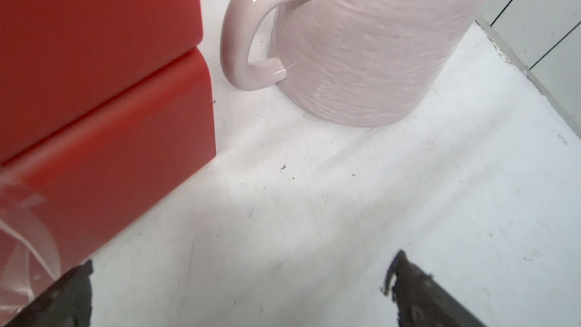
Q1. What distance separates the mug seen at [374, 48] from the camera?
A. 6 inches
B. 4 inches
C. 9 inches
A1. A.

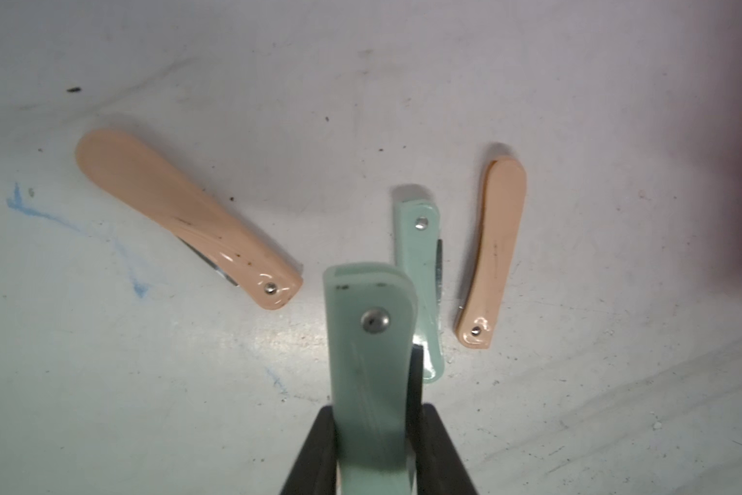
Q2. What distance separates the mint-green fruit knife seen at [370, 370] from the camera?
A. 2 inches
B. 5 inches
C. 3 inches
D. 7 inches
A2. C.

